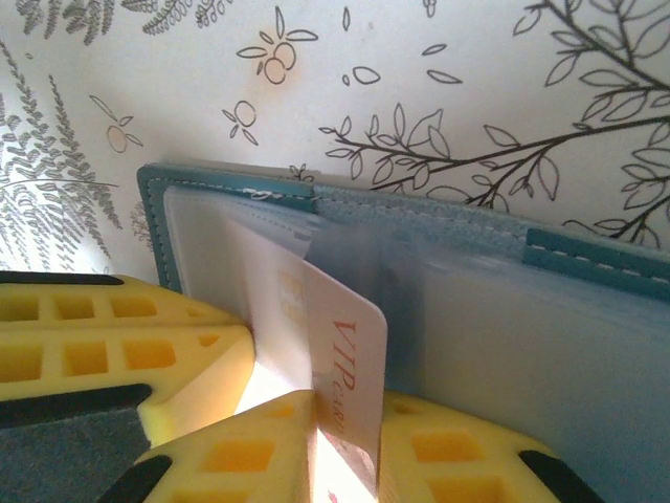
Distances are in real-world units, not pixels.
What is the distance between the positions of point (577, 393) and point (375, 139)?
0.179 feet

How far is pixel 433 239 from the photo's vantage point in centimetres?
7.3

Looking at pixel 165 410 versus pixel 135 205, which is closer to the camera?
pixel 165 410

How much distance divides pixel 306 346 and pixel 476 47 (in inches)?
2.57

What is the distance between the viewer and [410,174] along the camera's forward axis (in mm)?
75

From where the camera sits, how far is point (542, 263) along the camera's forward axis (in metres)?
0.064

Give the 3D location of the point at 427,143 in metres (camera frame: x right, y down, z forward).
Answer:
(0.016, -0.019, 0.071)

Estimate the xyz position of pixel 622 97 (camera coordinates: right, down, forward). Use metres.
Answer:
(0.039, -0.021, 0.055)

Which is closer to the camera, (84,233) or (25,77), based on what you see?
(25,77)

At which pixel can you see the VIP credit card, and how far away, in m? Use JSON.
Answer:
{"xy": [351, 357], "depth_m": 0.076}

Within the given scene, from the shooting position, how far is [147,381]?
0.259 ft

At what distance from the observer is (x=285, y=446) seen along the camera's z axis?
66 mm

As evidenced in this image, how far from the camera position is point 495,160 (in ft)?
0.219

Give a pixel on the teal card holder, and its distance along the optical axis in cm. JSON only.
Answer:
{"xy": [492, 257], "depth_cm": 6.8}

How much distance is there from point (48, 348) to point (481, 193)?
86mm

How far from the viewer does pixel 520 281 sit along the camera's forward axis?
65 millimetres

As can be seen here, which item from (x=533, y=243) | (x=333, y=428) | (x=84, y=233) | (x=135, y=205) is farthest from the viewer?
(x=84, y=233)

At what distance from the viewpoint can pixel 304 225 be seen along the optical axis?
8.5cm

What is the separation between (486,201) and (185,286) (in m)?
0.093
